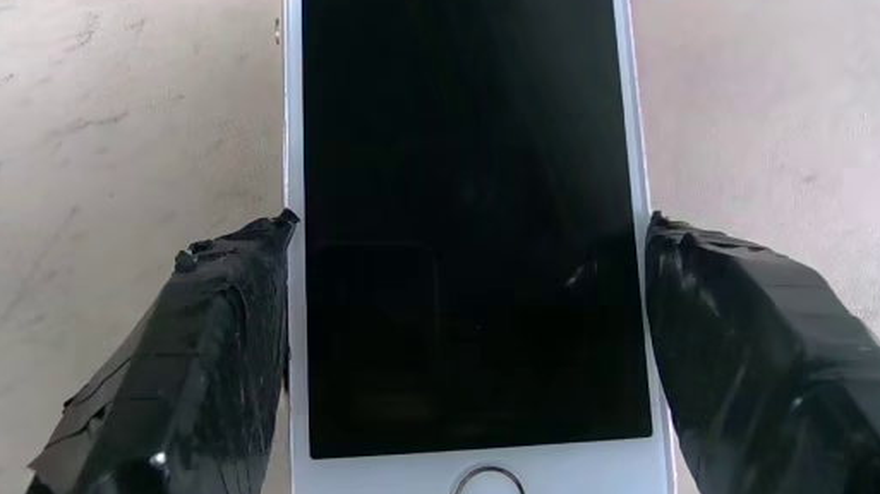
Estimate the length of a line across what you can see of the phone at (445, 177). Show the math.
True size ~ 5.4 cm
Edge pixels: (283, 183), (644, 171)
Size in pixels = sqrt((644 - 283)**2 + (183 - 171)**2) = 361 px
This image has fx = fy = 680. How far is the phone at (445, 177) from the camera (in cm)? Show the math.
Distance from the camera = focal length * true size / size in pixels = 680 * 5.4 / 361 = 10.2 cm
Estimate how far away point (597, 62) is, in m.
0.10
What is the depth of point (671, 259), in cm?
9.2
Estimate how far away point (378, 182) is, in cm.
9.9
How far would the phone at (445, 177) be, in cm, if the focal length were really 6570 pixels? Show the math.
Distance from the camera = focal length * true size / size in pixels = 6570 * 5.4 / 361 = 98.3 cm
